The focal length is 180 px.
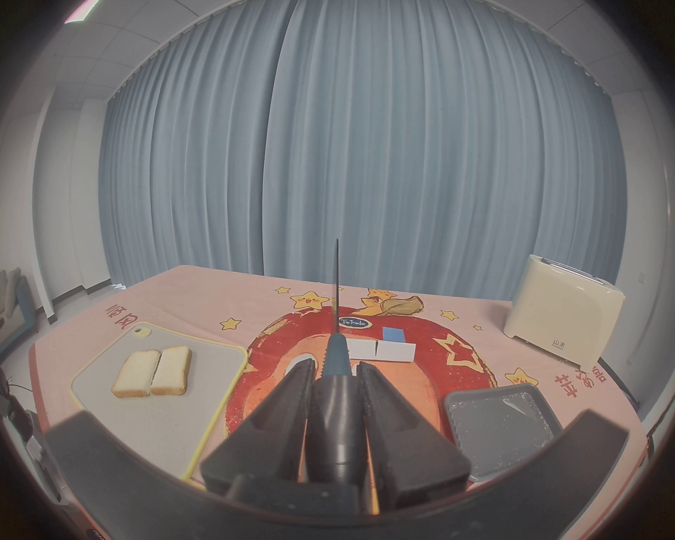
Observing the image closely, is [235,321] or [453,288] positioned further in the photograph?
[453,288]

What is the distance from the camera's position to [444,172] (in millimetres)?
758

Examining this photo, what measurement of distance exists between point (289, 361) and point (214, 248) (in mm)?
1183

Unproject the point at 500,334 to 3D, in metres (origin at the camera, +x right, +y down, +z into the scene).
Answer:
(0.325, 0.127, 0.278)

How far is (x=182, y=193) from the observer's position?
3.261 feet

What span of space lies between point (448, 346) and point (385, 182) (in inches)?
30.17

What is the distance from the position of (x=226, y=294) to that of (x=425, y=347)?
1.390ft

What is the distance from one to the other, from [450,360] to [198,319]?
434 mm

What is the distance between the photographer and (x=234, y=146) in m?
0.829

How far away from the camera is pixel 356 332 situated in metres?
0.296

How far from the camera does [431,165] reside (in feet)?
2.421

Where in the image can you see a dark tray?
[502, 428]

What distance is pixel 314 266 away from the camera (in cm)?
102.8

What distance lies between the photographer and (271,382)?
191 millimetres

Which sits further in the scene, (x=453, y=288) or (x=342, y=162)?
(x=453, y=288)

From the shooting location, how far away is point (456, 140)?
675 mm

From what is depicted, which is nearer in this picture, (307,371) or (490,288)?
(307,371)

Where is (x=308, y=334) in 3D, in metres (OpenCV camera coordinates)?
(-0.047, 0.104, 0.283)
